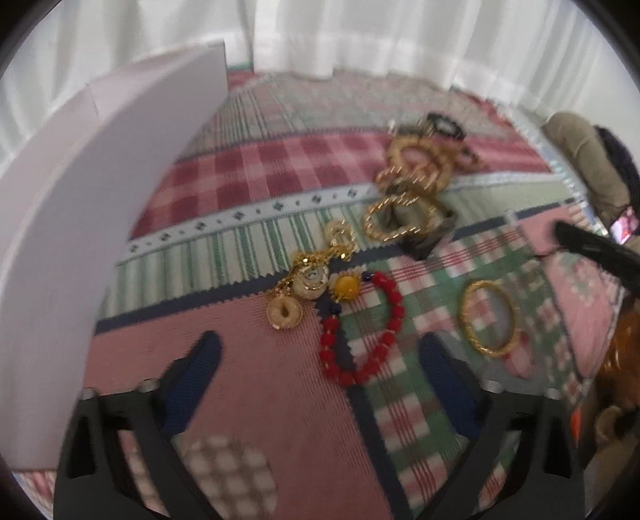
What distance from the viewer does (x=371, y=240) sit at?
0.623 feet

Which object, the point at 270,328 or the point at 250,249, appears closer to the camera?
the point at 270,328

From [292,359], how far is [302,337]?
1.5 cm

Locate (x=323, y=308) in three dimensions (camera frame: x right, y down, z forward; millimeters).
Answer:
(3, 29, 162)

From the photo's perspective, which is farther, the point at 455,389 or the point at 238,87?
the point at 238,87

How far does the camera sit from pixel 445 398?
0.076m

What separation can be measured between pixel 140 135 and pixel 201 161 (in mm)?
77

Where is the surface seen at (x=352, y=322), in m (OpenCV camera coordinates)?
(0.022, 0.038, 0.158)

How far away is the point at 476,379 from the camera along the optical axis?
0.218ft

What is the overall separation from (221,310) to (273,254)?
5.5 cm

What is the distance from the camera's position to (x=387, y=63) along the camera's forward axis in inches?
14.26

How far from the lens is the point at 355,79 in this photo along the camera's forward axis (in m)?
0.360

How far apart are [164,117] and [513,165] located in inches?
19.37

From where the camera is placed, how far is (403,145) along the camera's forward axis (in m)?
0.256

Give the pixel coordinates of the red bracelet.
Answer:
(364, 324)

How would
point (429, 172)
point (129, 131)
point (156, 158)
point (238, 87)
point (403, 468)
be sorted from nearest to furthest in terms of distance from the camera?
point (403, 468) → point (129, 131) → point (156, 158) → point (429, 172) → point (238, 87)

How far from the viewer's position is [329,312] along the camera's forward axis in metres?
0.159

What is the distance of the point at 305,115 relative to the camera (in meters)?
0.274
